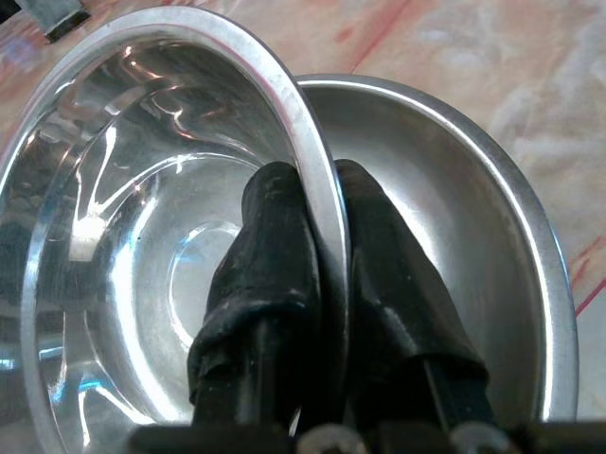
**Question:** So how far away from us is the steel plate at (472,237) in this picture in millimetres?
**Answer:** 117 mm

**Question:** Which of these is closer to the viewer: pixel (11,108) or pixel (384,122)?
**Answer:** Pixel (384,122)

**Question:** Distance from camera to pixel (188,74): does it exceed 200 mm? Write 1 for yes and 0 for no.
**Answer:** 0

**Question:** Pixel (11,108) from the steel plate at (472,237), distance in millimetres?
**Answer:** 470 mm

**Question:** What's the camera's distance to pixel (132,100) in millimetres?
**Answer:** 126 mm

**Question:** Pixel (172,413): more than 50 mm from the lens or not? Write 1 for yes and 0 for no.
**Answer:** 1

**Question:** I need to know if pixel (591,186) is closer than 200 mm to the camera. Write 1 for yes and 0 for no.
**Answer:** 1

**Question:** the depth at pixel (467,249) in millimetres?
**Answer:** 118 mm

